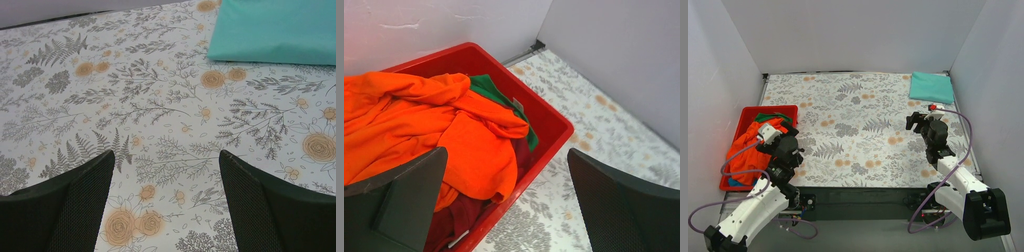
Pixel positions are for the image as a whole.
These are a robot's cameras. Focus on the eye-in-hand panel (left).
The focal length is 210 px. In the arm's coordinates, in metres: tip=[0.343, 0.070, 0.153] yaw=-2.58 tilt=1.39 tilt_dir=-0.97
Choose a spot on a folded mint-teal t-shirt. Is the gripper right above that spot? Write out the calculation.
Folded mint-teal t-shirt: at (278, 29)
Going straight down, the gripper lands at: (189, 194)
Error right in the image ≈ 0.160 m
Error up in the image ≈ 0.243 m
Image right, in the arm's axes = (cos(yaw), sin(yaw)) = (cos(-2.58), sin(-2.58)) = (-0.846, -0.533)
Image up, in the arm's axes = (-sin(yaw), cos(yaw)) = (0.533, -0.846)
Move = error right · image right + error up · image up = 0.160 · (-0.846, -0.533) + 0.243 · (0.533, -0.846) = (-0.006, -0.291) m
New position = tip + move = (0.343, 0.070) + (-0.006, -0.291) = (0.337, -0.221) m
Distance to move = √((-0.006)² + (-0.291)²) = 0.291 m
Lined up (within 0.02 m)? 0.291 ≥ 0.02, so no
